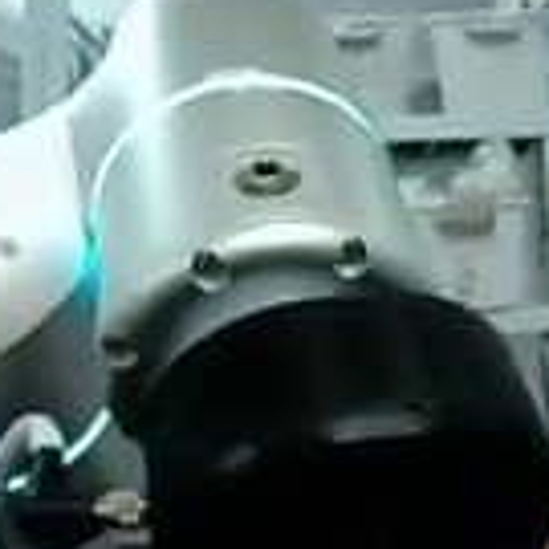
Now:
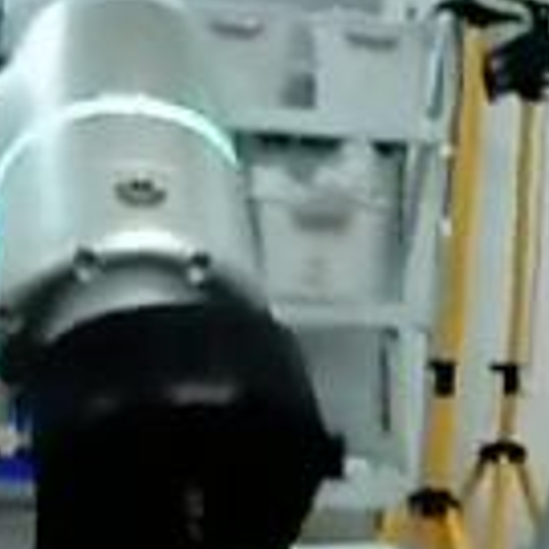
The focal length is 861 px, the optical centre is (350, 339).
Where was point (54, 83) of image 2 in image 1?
[152, 73]
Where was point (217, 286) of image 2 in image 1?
[377, 278]
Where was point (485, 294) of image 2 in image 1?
out of view
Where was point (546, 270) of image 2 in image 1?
out of view
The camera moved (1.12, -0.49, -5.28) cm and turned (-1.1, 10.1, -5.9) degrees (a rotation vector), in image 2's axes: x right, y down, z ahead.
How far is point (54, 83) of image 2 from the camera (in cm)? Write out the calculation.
In image 1: (152, 73)
Lens distortion: too large to triangulate
Estimated depth ≈ 30.9 cm
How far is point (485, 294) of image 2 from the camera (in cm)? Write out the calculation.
In image 1: out of view, so can't triangulate
Estimated depth ≈ 247.4 cm
